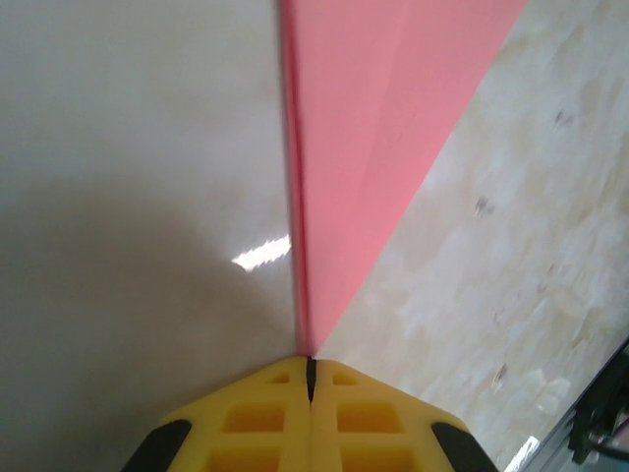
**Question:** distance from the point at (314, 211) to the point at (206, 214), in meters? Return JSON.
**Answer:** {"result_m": 0.024}

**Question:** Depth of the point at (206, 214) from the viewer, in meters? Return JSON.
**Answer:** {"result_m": 0.068}

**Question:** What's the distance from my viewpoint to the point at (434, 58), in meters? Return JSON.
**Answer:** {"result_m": 0.093}

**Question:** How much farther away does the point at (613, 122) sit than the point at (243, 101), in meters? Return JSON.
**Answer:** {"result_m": 0.107}

